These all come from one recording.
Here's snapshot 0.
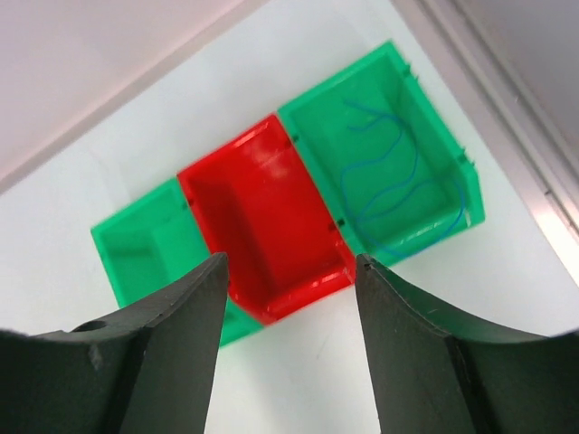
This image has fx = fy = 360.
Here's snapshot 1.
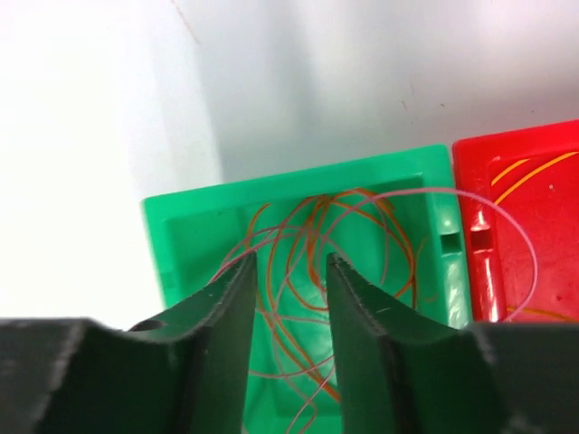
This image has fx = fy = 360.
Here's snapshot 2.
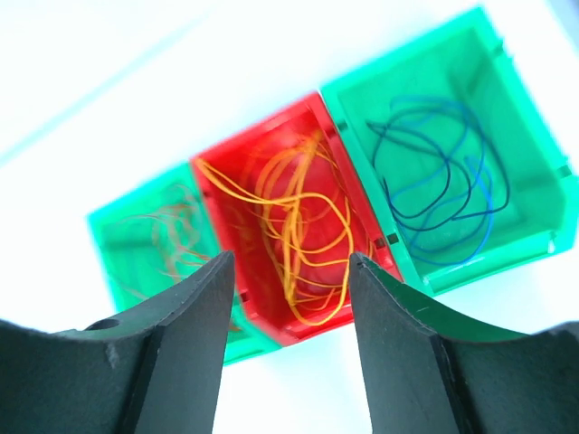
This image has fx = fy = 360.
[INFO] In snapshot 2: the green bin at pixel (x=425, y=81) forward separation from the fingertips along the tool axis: 20.0 centimetres.
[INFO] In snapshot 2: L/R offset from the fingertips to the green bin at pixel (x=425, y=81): 11.4 centimetres to the right.
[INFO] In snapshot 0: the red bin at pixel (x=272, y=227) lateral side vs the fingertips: Left.
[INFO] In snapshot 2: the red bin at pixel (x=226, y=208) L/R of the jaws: Left.
